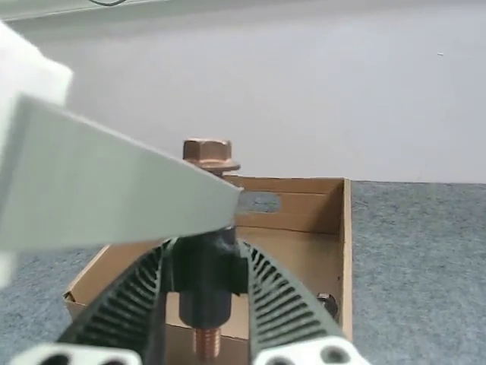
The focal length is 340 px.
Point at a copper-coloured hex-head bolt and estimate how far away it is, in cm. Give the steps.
Location: (209, 155)
Opposite edges: (183, 155), (231, 157)
Apparent size = √((231 − 183)² + (157 − 155)²) = 48 px
True size ≈ 1.5 cm
Depth = focal length × true size ÷ apparent size = 340 × 1.5 ÷ 48 = 10.6 cm
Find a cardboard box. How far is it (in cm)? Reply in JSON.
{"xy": [306, 235], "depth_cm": 37.9}
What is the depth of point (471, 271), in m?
0.313
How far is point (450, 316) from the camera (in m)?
0.271
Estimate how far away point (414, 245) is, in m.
0.353
